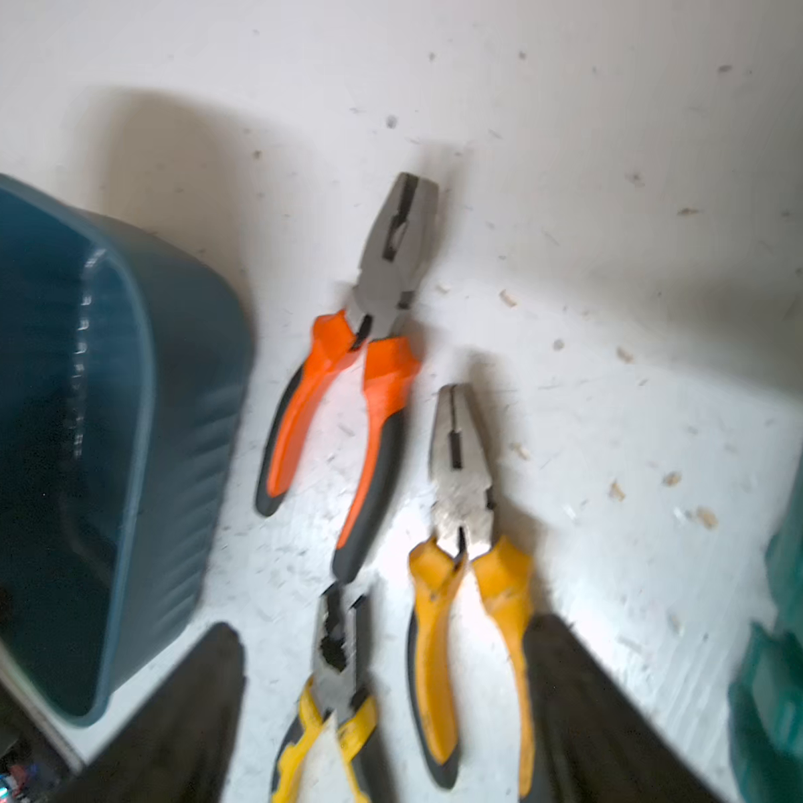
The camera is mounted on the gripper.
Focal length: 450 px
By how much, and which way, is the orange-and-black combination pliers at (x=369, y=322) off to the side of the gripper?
Probably 0.4 centimeters to the left.
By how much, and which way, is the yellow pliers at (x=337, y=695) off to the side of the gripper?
Probably 1.9 centimeters to the left.
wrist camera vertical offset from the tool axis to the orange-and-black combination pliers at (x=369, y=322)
Jog 3.2 centimeters up.
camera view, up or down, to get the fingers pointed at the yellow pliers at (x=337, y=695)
Down from the camera's view.
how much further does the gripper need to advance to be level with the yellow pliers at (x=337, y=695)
About 6.7 centimeters.
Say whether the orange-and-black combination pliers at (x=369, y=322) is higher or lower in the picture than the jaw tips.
The orange-and-black combination pliers at (x=369, y=322) is higher in the picture.
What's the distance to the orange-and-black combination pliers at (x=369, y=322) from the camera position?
17.8 centimeters, roughly.
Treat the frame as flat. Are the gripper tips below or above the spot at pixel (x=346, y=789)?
The gripper tips appear above the spot at pixel (x=346, y=789) in the frame.
